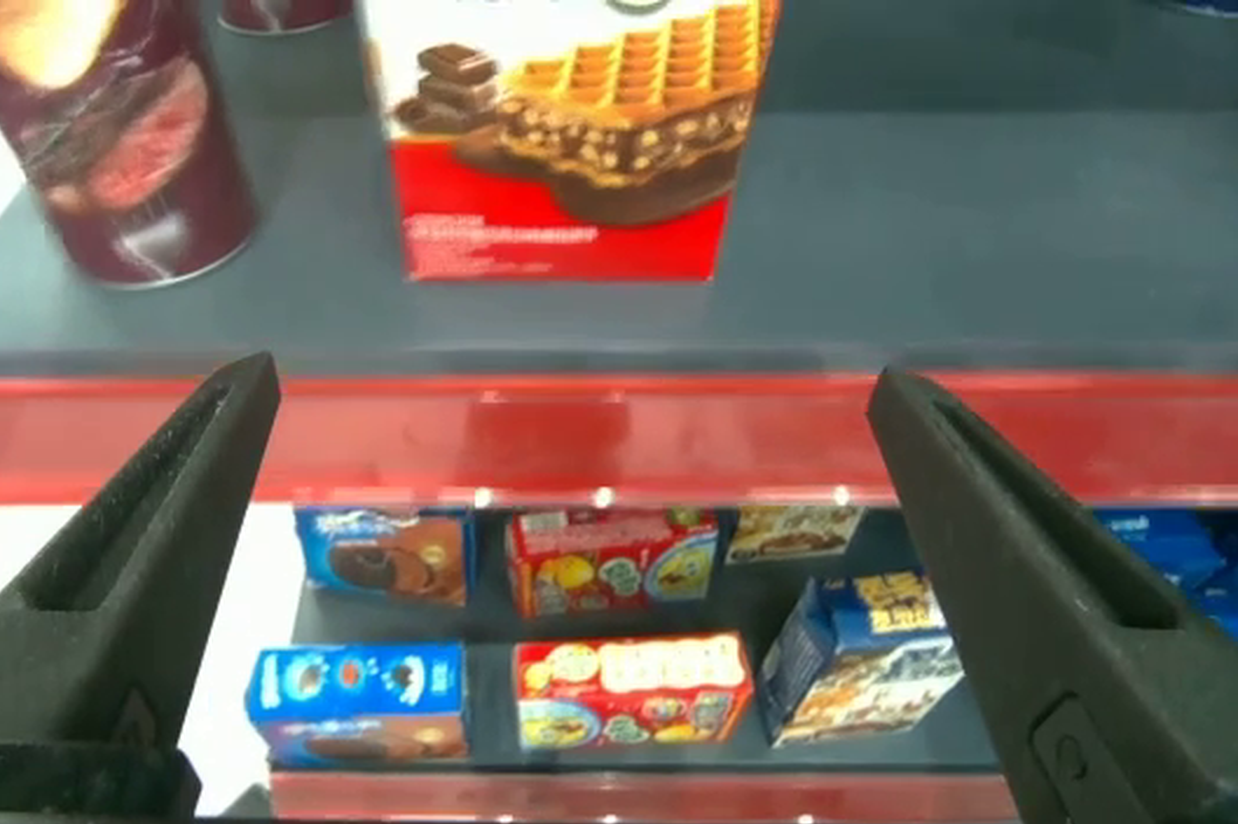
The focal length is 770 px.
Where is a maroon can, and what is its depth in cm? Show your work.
Location: (115, 141)
Edge pixels: (19, 159), (201, 58)
Size in the image = √((201 − 19)² + (159 − 58)²) = 208 px
Physical size ≈ 5.9 cm
Depth = focal length × physical size / size in the image = 770 × 5.9 / 208 = 21.8 cm
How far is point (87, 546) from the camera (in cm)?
8.6
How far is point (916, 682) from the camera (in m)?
0.46
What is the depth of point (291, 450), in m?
0.23
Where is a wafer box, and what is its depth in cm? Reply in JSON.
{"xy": [574, 141], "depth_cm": 20.7}
